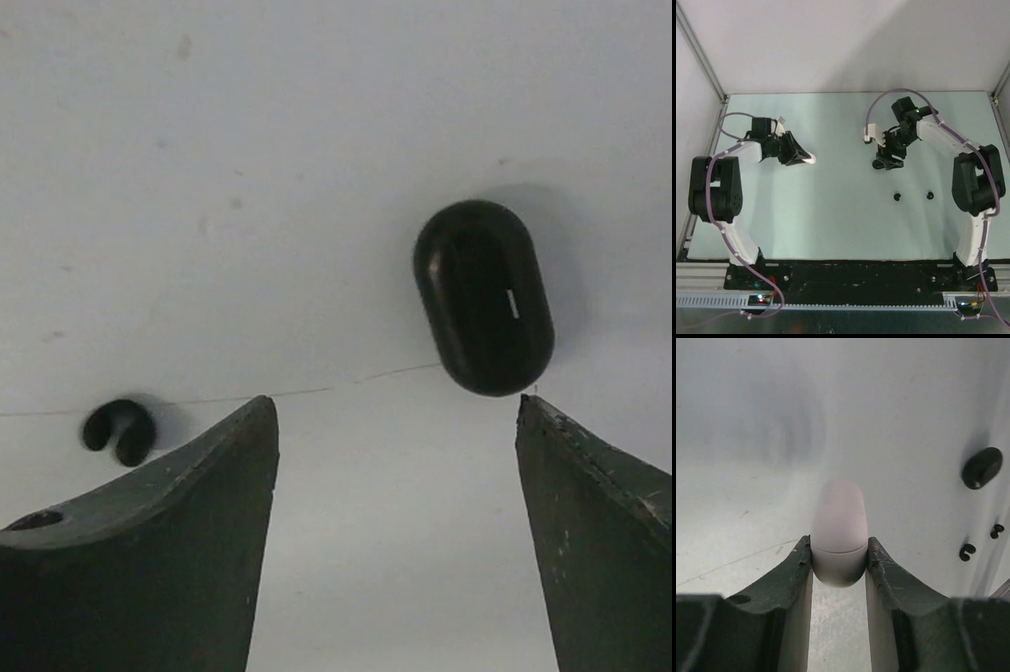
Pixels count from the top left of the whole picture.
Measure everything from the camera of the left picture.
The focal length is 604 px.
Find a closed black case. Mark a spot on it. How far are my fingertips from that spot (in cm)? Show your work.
Where the fingertips would meet: at (397, 407), depth ≈ 14.9 cm
Closed black case: at (484, 296), depth ≈ 19.1 cm
Forward = object depth - fingertip depth = 19.1 - 14.9 = 4.2 cm
Right of the fingertips ≈ 2.8 cm
Down from the fingertips ≈ -3.1 cm
Distance = √(forward² + right² + down²) = √(4.2² + 2.8² + (-3.1)²) = 5.9 cm
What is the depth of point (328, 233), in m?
0.21
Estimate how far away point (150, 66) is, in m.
0.19
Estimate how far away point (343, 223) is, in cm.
20.5
